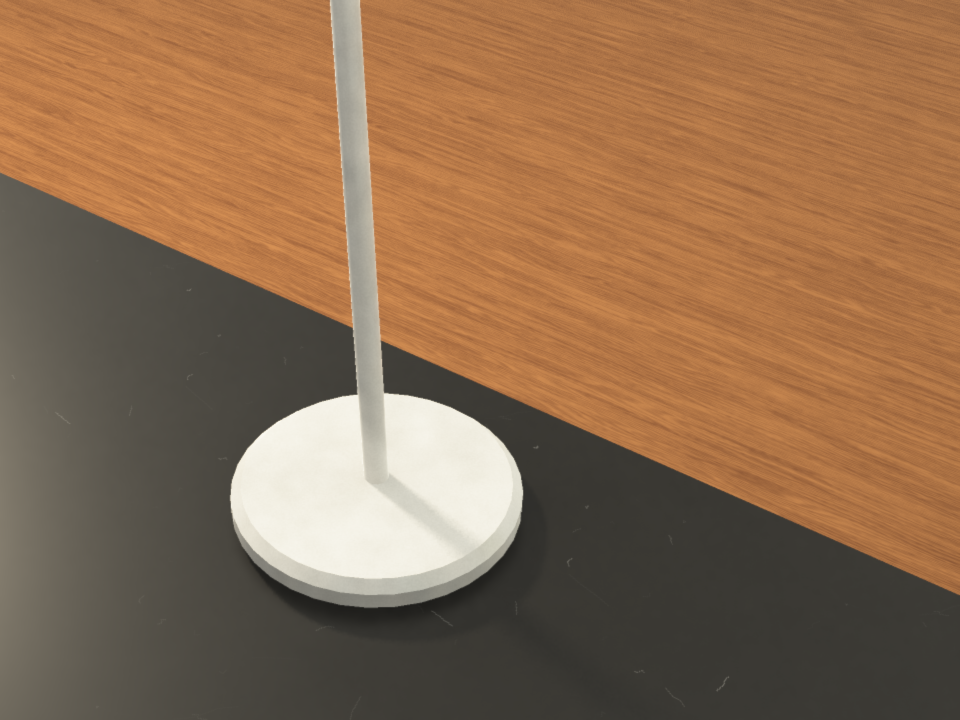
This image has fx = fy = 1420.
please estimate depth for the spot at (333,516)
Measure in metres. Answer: 0.650 meters
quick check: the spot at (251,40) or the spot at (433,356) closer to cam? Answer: the spot at (433,356)
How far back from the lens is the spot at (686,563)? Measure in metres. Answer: 0.661 meters
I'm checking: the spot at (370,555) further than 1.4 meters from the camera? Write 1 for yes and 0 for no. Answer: 0
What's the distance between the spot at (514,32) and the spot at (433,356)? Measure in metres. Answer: 1.161 meters
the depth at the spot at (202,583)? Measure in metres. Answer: 0.638 meters
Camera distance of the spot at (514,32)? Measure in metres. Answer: 3.063 meters
